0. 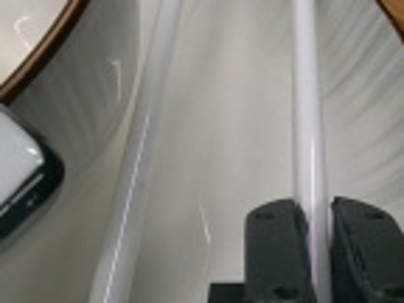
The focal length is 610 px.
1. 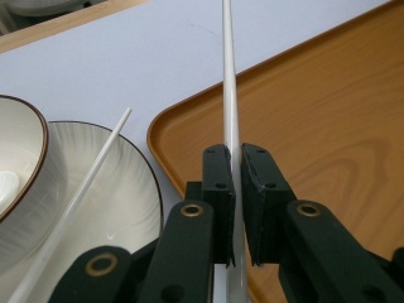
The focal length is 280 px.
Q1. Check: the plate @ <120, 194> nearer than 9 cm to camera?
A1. No

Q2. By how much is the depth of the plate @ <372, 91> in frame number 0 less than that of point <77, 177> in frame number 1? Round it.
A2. 6 cm

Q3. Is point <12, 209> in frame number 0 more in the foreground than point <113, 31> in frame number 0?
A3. Yes

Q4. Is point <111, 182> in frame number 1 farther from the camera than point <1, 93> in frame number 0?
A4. Yes

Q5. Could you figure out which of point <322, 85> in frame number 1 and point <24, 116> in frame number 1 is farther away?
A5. Point <322, 85> in frame number 1

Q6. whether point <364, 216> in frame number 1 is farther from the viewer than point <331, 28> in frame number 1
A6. No

